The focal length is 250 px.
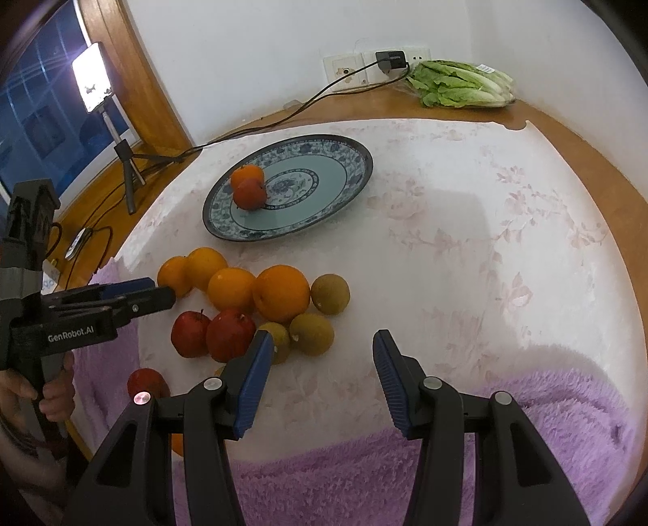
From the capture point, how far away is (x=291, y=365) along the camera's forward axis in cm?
14.1

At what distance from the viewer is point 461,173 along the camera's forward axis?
20.3cm

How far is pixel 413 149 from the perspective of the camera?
0.242 m

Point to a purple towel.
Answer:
(574, 431)

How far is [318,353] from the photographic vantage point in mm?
131

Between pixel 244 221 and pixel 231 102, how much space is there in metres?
0.389

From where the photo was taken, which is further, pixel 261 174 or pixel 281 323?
pixel 261 174

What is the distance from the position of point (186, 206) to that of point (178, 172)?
19.3cm

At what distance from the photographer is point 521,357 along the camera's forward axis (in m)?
0.106

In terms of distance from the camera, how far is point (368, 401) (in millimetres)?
119

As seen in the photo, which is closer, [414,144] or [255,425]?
[255,425]

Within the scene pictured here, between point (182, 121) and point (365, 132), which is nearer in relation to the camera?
point (365, 132)

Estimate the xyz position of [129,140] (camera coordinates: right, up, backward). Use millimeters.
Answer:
(-456, 310, -387)

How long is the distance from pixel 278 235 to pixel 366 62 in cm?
50.7

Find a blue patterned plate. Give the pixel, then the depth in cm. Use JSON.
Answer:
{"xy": [357, 170], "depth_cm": 22.2}

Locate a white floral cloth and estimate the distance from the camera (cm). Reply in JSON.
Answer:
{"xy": [466, 243], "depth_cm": 16.0}

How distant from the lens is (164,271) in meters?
0.180

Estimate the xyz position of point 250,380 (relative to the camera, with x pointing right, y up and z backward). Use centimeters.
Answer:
(-2.6, -3.9, -8.1)

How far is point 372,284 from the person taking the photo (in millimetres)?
161

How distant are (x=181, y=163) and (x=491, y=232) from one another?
1.818ft

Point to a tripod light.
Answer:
[93, 81]
